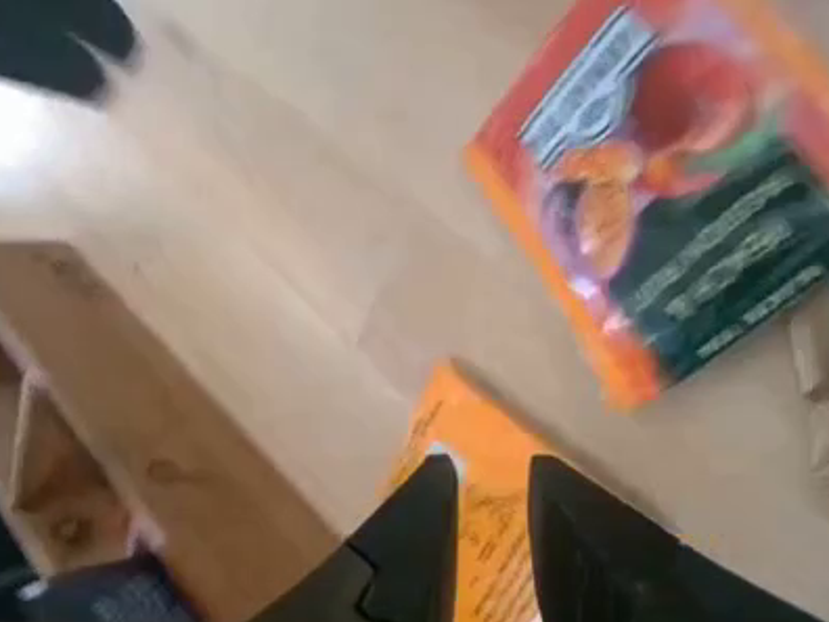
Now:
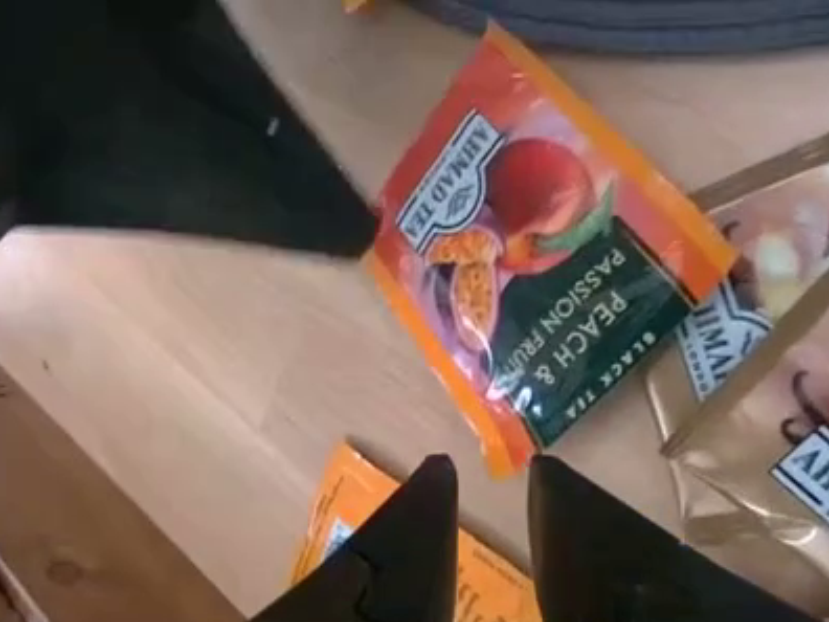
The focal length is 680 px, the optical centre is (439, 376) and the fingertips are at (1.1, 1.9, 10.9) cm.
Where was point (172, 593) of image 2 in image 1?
[264, 501]
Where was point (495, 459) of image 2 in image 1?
[611, 393]
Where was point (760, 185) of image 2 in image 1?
out of view
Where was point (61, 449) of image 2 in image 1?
[154, 353]
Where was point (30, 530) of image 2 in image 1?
[130, 431]
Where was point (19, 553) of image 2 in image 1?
[120, 452]
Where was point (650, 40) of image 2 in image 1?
out of view
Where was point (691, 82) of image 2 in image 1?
out of view
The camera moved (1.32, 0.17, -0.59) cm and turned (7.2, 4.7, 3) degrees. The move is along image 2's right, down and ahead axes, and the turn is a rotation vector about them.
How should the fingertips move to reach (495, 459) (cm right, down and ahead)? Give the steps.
Match in image 1: (611, 393)
Lens distortion: small
Without the rotation = (611, 393) rotated by (-7.2, -4.7, -3) degrees = (557, 471)
Shift in x = 557 - 495 = 62 px
Pixels from centre = 557 - 439 = 118 px
Depth = (focal length * move right - pixels from centre * move ahead) / shift = (680 * 1.32 - 118 * (-0.59)) / 62 = (897.6 - (-69.62)) / 62 = 967.22 / 62 = 15.6 cm
Right of the camera = (x - centre x) * depth / focal length = (495 - 439) * 15.6 / 680 = 1.3 cm
Down from the camera = (y - centre y) * depth / focal length = (459 - 376) * 15.6 / 680 = 1.9 cm
From the fingertips = (right, down, depth) - fingertips = (1.3, 1.9, 15.6) - (1.1, 1.9, 10.9) = (0.2, 0.0, 4.7) cm
Would the fingertips close on that exact spot? no
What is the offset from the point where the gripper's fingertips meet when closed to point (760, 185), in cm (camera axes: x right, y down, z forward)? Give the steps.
Match in image 1: out of view, so can't triangulate
Estimated depth ~ 12.3 cm
Right of the camera = (x - centre x) * depth / focal length = (760 - 439) * 12.3 / 680 = 5.8 cm
Down from the camera = (y - centre y) * depth / focal length = (185 - 376) * 12.3 / 680 = -3.5 cm
From the fingertips = (right, down, depth) - fingertips = (5.8, -3.5, 12.3) - (1.1, 1.9, 10.9) = (4.7, -5.4, 1.4) cm
Would the fingertips close on that exact spot? no
